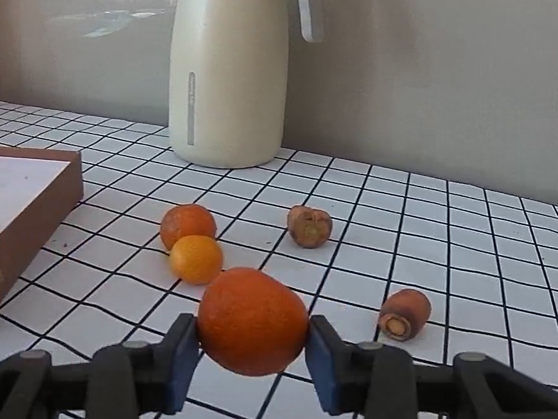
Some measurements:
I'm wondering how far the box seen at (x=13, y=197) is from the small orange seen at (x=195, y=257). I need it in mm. approximately 226 millimeters
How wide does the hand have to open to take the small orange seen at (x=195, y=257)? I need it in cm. approximately 3.6 centimeters
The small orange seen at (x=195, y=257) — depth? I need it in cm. approximately 31.3 centimeters
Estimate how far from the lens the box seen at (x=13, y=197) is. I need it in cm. approximately 41.7 centimeters
